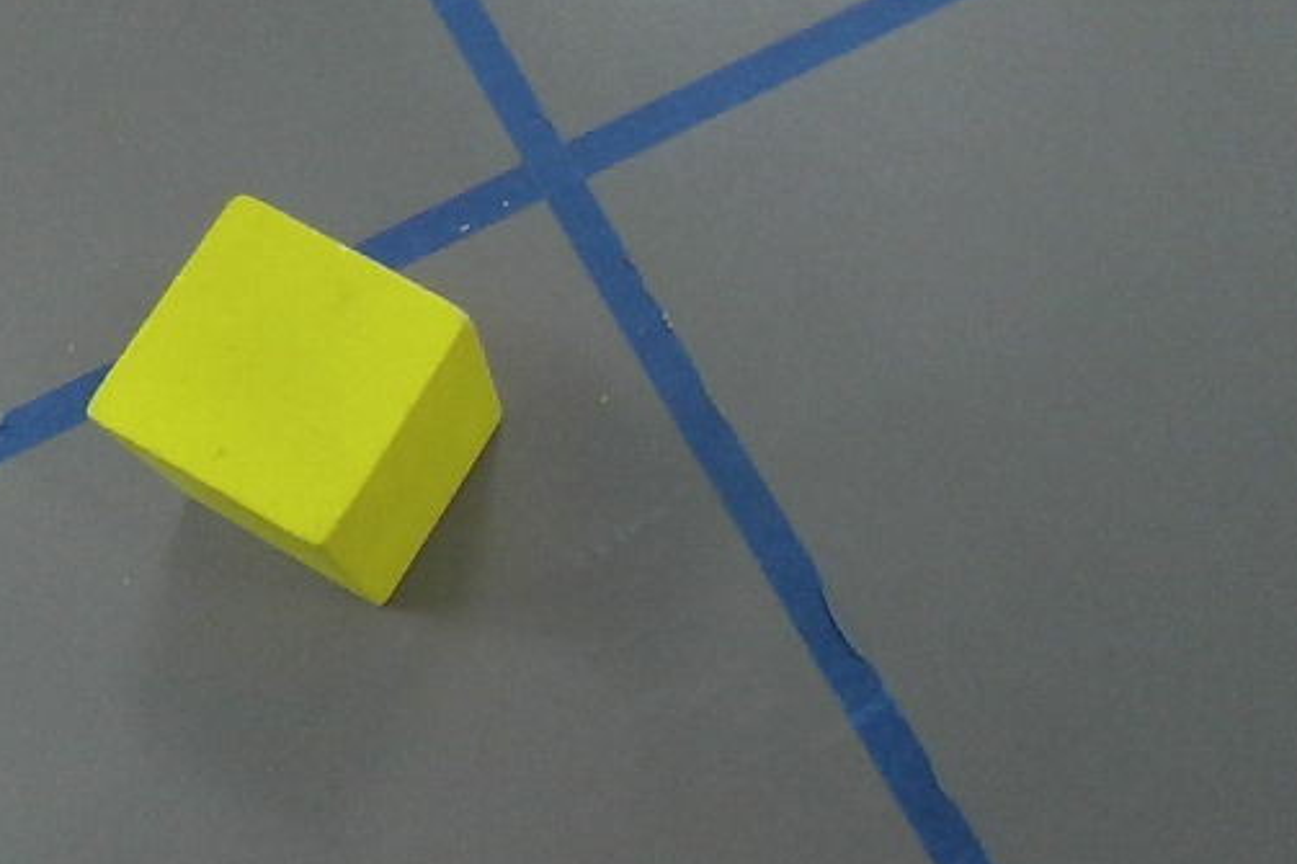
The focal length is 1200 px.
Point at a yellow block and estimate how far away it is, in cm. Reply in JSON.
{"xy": [297, 398], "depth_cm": 20.5}
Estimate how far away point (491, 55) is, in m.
0.275
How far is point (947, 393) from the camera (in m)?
0.255
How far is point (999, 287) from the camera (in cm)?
26.0
